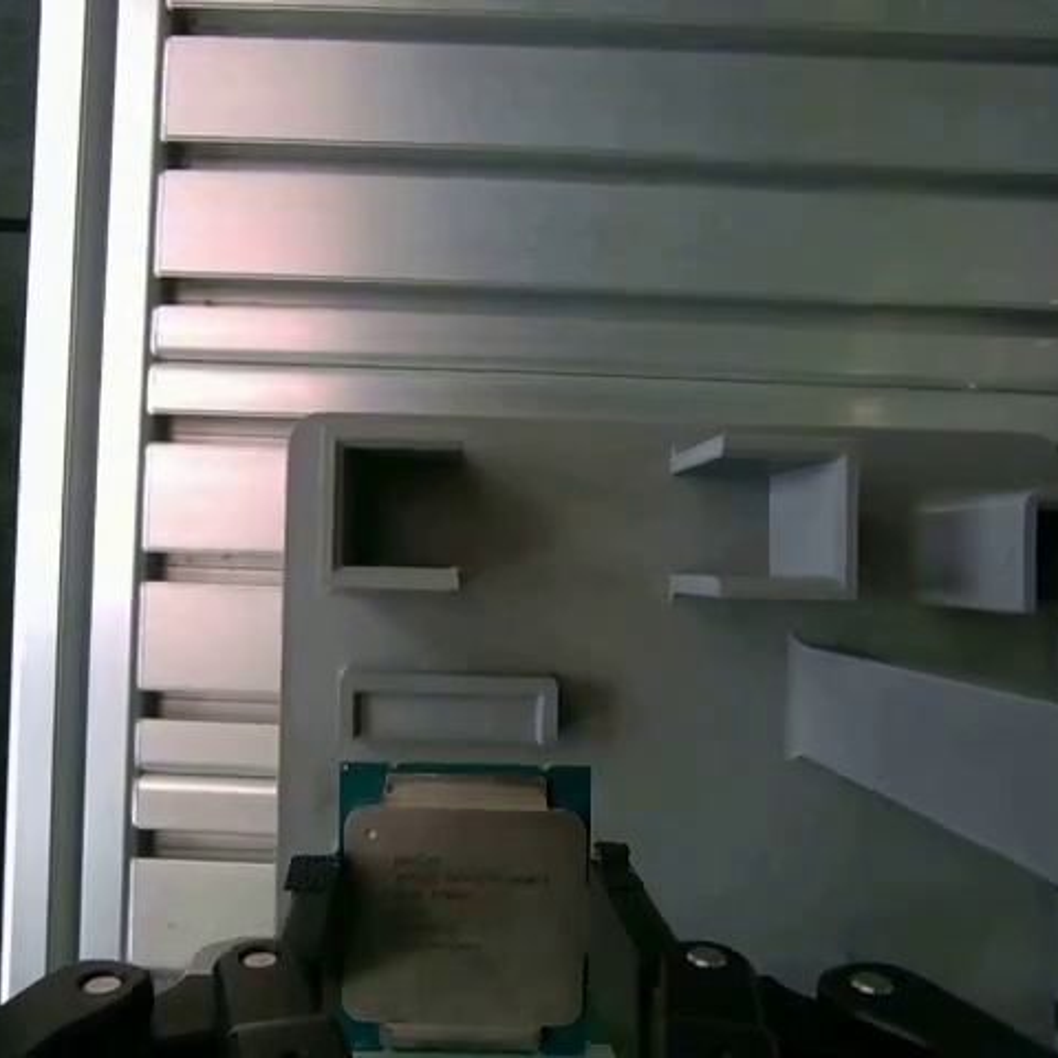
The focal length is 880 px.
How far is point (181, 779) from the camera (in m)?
0.253
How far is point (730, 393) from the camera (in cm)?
25.1
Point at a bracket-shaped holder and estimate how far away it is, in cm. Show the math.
Position in the image: (999, 552)
Edges: (1014, 491), (1026, 612)
Size in pixels = sqrt((1026 - 1014)**2 + (612 - 491)**2) = 122 px
Physical size ~ 2.9 cm
Depth = focal length * physical size / size in pixels = 880 * 2.9 / 122 = 20.9 cm
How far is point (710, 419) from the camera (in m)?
0.251
